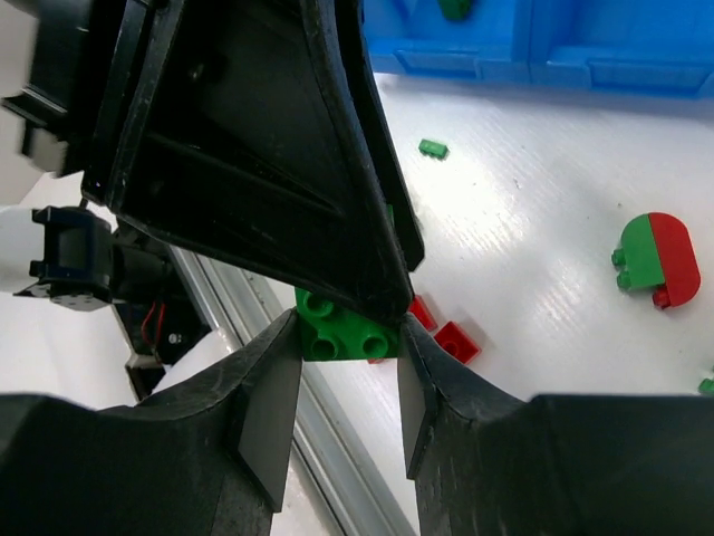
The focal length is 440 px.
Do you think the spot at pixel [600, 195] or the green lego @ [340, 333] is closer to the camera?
green lego @ [340, 333]
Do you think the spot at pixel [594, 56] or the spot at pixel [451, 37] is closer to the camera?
spot at pixel [594, 56]
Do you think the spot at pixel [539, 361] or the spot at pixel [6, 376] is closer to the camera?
spot at pixel [539, 361]
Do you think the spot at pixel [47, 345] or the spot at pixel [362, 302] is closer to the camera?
spot at pixel [362, 302]
